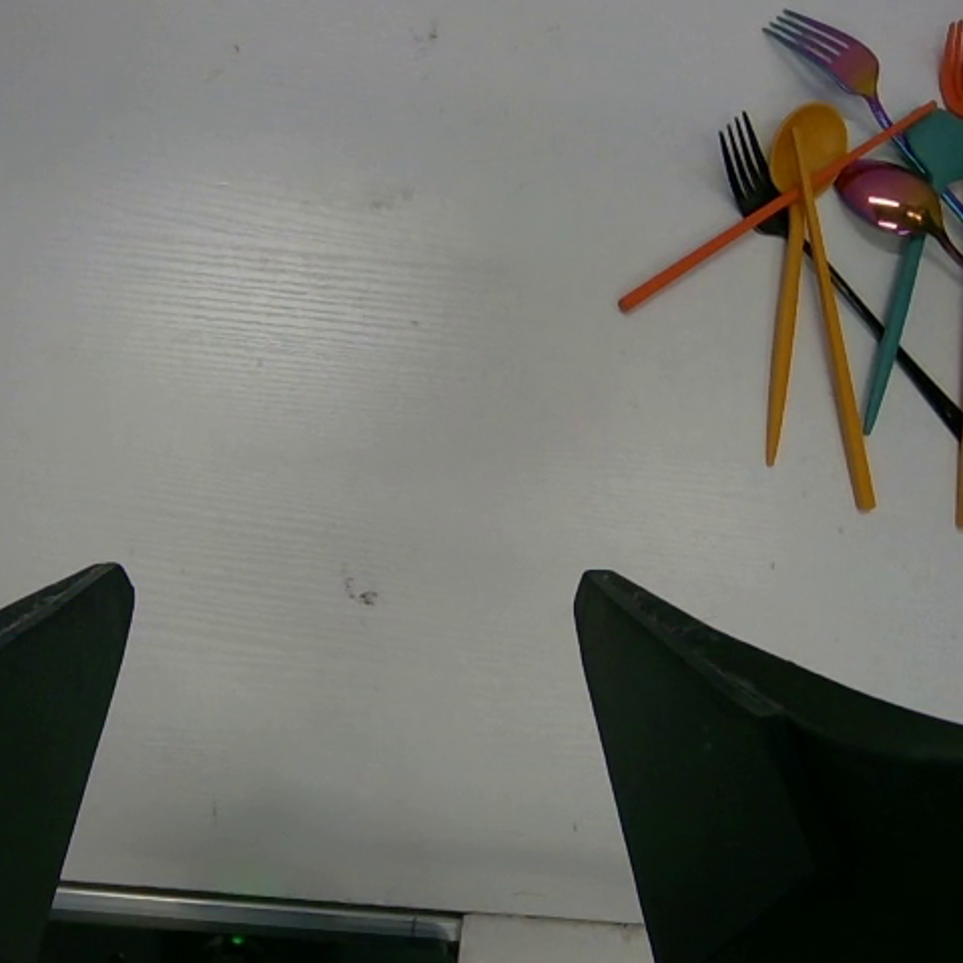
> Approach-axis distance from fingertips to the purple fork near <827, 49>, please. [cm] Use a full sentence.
The purple fork near <827, 49> lies ahead of the gripper tips, along the gripper axis, by 33.0 cm.
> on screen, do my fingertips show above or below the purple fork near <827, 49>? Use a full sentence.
The fingertips appear below the purple fork near <827, 49> in the image.
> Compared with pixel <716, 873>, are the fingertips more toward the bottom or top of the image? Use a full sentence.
The fingertips are nearer the top of the image than pixel <716, 873>.
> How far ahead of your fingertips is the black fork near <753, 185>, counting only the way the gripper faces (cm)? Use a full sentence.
Only counting the approach direction, the black fork near <753, 185> is forward of the fingertip plane by 27.6 cm.
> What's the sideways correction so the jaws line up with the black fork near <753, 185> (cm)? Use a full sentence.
The horizontal offset in the image from the tool tip to the black fork near <753, 185> is 18.6 cm to the right.
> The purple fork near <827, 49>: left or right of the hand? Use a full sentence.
To bring the tool in line with the purple fork near <827, 49>, nudge it right.
